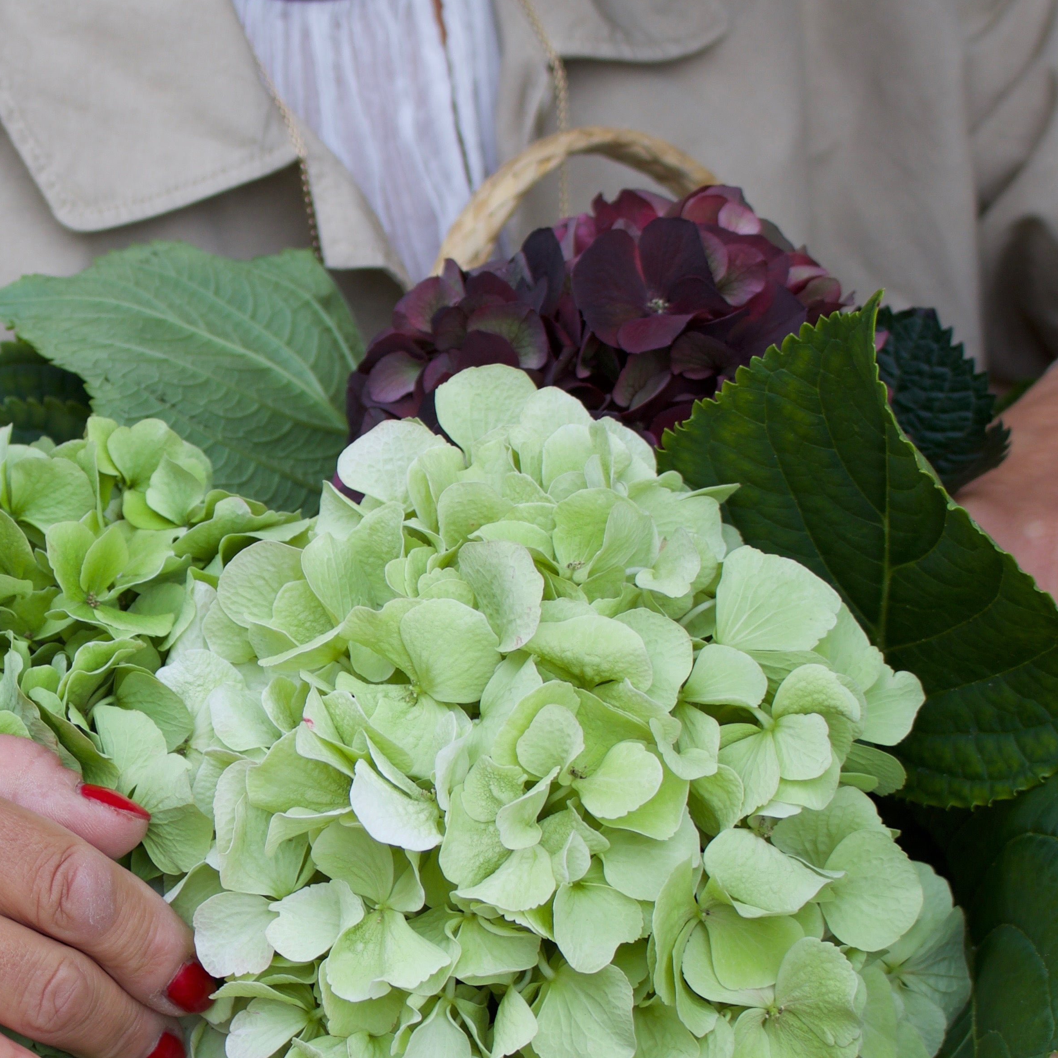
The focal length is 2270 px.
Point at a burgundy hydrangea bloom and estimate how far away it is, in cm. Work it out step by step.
Pixel: (606, 311)
Endpoints: (354, 375), (821, 269)
Apparent size = √((821 − 354)² + (375 − 269)²) = 479 px
True size ≈ 12.3 cm
Distance = focal length × true size / apparent size = 2270 × 12.3 / 479 = 58.3 cm
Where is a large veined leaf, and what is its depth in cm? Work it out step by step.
Pixel: (899, 562)
Endpoints: (748, 366), (1057, 766)
Apparent size = √((1057 − 748)² + (766 − 366)²) = 505 px
True size ≈ 11.6 cm
Distance = focal length × true size / apparent size = 2270 × 11.6 / 505 = 52.1 cm
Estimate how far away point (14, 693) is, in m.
0.532
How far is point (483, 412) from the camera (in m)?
0.543
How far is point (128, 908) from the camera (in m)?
0.514
